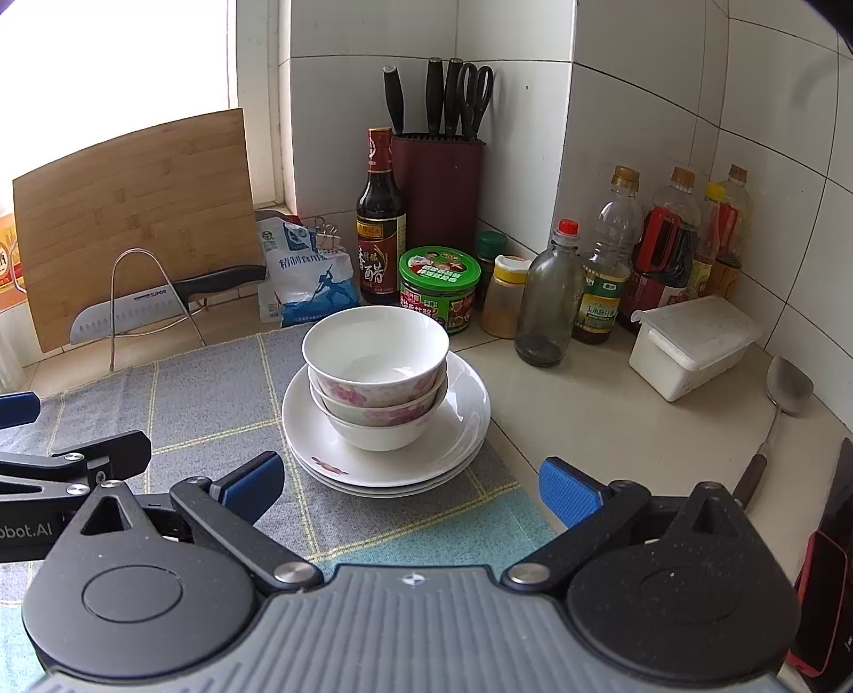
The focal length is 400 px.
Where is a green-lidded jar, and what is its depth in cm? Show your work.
Location: (440, 277)
Endpoints: (400, 279), (473, 296)
Size in the image = √((473 - 400)² + (296 - 279)²) = 75 px
Real size ≈ 9.2 cm
Depth = focal length · real size / size in the image = 400 · 9.2 / 75 = 49.1 cm
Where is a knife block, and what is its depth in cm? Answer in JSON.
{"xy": [436, 171], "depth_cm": 48.5}
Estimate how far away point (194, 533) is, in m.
0.073
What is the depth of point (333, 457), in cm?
32.4
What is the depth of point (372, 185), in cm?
47.3
